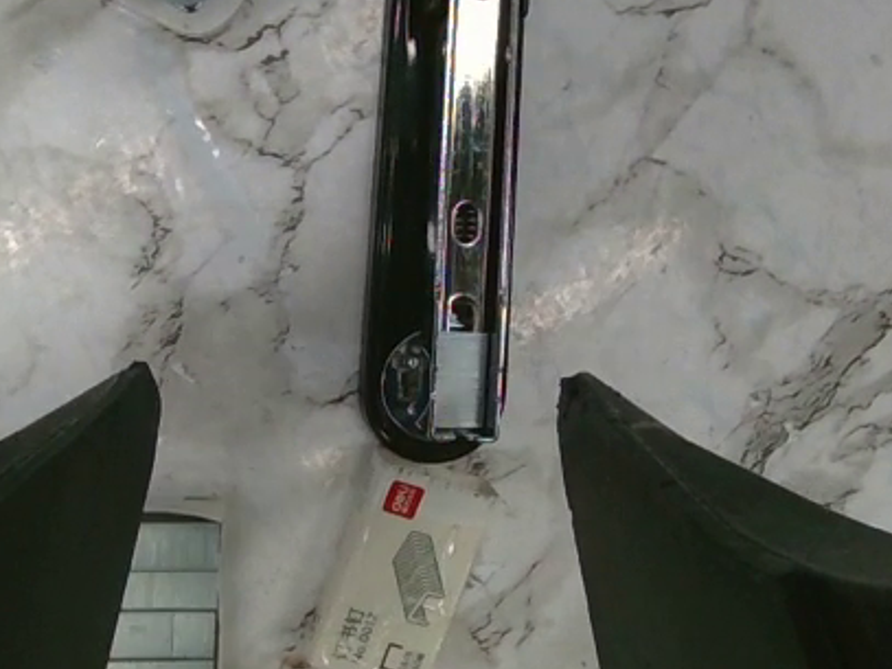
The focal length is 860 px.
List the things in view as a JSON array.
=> ["open black stapler", "strip of staples in the stapler", "pale staple box with red logo", "open container of staple strips", "marble-patterned surface", "two dark gripper fingers", "partly visible clear or pale object at top left"]
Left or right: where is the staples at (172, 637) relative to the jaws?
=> left
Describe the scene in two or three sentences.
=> An open black stapler lies on a white and grey marble-patterned surface, with a strip of staples at the near end of its metal channel. Below it is a pale box with a red logo and a drawing of staples, and at the lower left is an open container of metal staple strips. Two dark gripper fingers reach in from the left and right edges.
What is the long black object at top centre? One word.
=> Stapler
